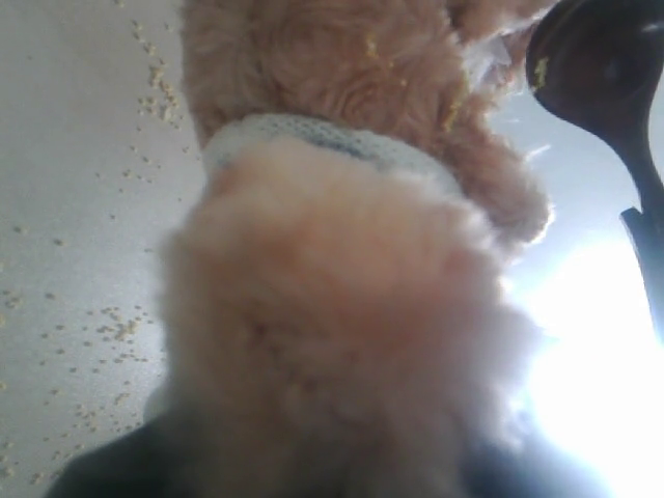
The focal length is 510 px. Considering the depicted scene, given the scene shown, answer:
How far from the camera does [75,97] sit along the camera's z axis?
0.164m

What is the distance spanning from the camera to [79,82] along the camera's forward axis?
0.542 feet

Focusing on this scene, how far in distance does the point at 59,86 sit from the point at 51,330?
0.257 feet

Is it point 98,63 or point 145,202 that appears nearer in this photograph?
point 98,63

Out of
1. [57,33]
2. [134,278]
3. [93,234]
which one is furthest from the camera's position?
[134,278]

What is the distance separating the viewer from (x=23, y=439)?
0.165m

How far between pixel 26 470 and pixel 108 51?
142mm

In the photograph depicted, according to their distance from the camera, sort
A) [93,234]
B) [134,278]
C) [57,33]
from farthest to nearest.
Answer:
[134,278], [93,234], [57,33]

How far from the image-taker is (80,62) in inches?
6.48

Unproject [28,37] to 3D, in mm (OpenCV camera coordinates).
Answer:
(-85, -53, 146)

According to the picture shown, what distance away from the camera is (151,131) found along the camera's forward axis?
0.201m

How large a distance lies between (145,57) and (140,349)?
117mm

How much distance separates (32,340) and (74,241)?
3.4 centimetres

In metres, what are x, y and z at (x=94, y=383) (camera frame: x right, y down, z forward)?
(-0.088, 0.059, 0.192)

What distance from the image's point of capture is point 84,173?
0.566 ft

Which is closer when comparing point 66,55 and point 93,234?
point 66,55

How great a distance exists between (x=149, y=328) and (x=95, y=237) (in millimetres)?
54

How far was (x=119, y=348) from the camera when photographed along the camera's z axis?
0.662 feet

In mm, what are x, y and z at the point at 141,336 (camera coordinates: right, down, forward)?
(-78, 46, 213)

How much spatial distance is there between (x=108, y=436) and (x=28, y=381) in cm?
5.3

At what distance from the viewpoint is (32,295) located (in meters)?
0.161

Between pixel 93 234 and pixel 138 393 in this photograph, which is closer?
pixel 93 234

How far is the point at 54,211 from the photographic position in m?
0.163
